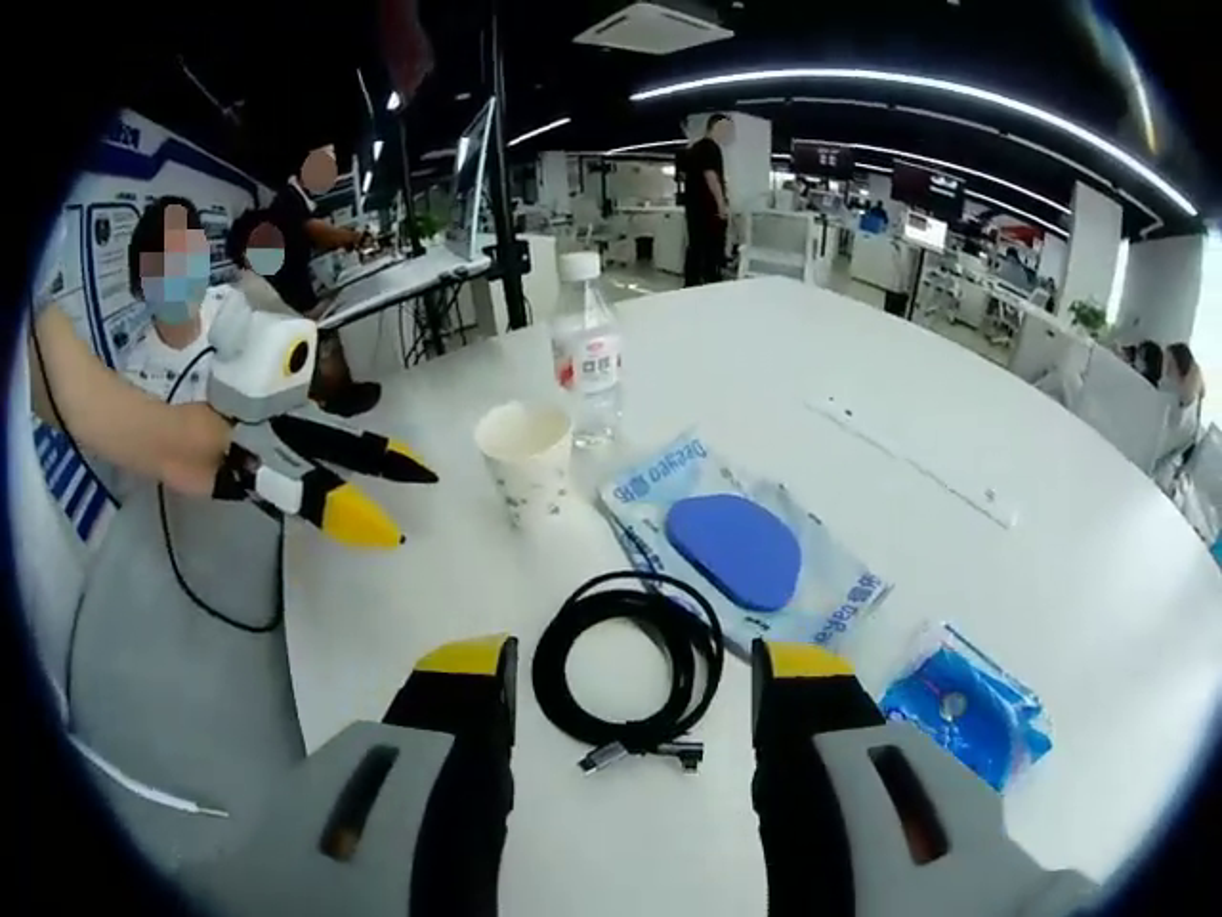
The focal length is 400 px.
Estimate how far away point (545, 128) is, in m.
4.018
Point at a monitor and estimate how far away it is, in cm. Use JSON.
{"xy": [472, 144], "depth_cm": 42.4}
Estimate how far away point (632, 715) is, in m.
0.190
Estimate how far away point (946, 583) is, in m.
0.233
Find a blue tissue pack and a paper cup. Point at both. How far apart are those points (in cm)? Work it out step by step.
Blue tissue pack: at (833, 591), depth ≈ 23.5 cm
Paper cup: at (524, 440), depth ≈ 29.7 cm
Offset across the image ≈ 23.9 cm
Depth offset = 29.7 - 23.5 = 6.2 cm
Total distance = √(offset across the image² + depth offset²) = √(23.9² + 6.2²) = 24.7 cm
